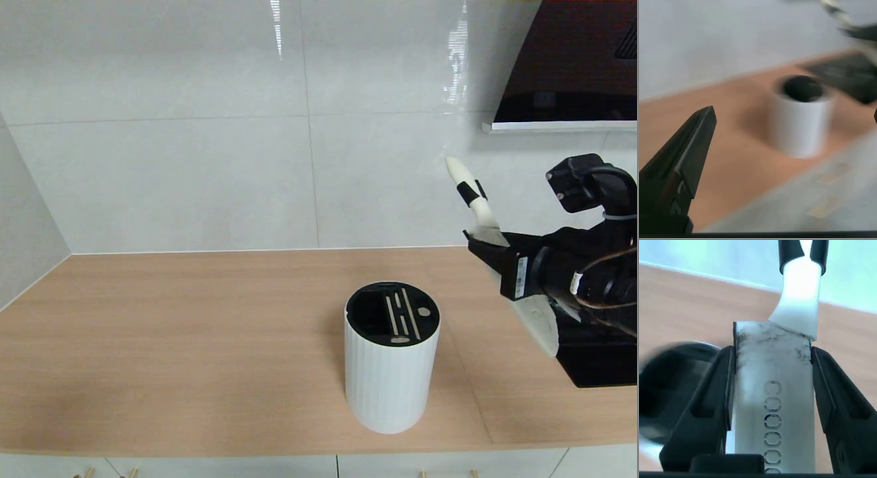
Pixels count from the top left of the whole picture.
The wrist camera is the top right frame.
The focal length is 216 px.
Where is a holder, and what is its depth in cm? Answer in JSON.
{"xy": [800, 125], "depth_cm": 53.5}
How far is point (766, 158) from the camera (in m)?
0.61
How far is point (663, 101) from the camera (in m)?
0.78
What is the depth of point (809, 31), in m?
1.14
